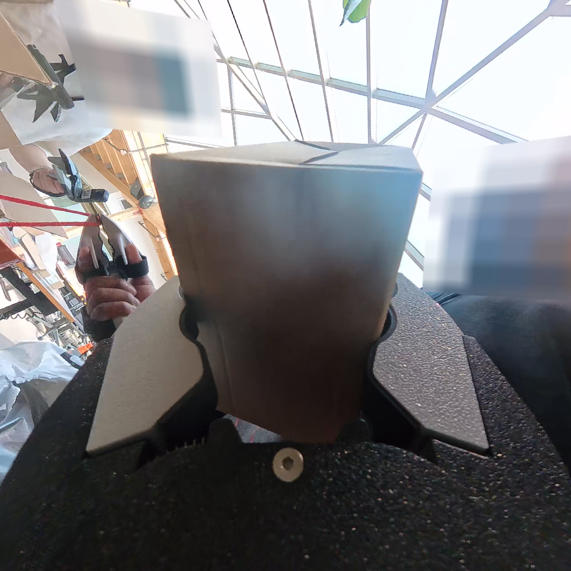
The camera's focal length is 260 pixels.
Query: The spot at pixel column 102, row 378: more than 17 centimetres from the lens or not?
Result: no
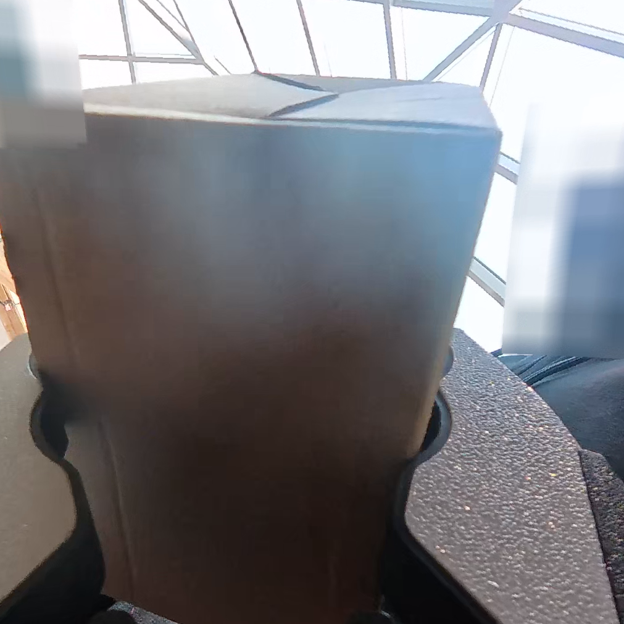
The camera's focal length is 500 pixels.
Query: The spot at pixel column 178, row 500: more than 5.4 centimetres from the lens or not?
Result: yes
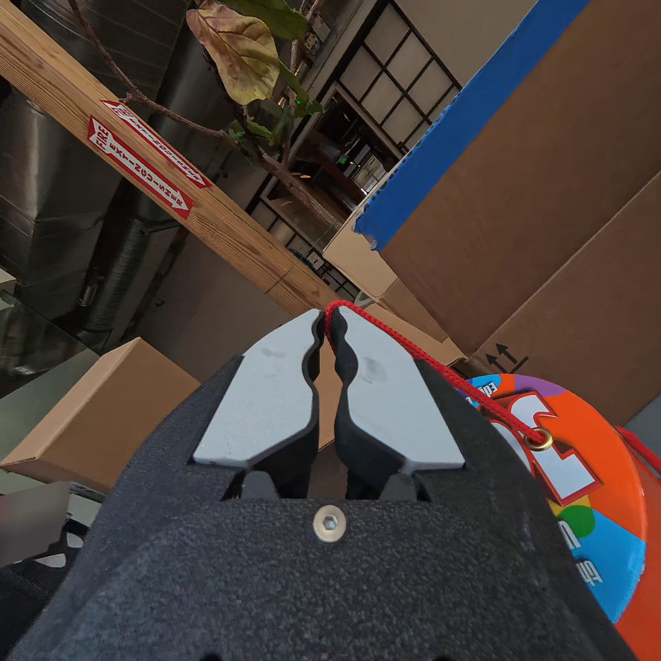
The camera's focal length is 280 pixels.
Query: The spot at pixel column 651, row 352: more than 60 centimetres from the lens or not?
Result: no
